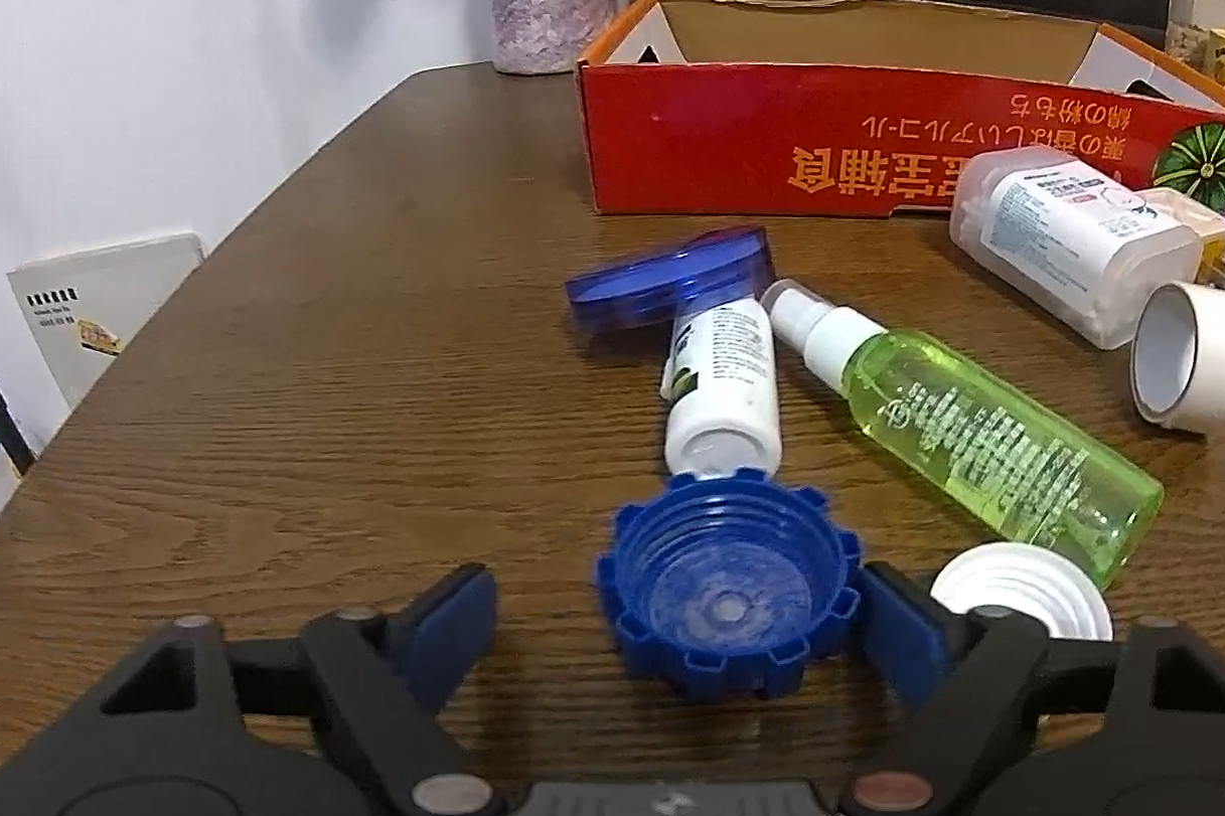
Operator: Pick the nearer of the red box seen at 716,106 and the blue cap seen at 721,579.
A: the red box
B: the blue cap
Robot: B: the blue cap
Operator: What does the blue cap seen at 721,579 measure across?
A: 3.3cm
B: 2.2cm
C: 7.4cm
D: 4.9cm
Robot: D: 4.9cm
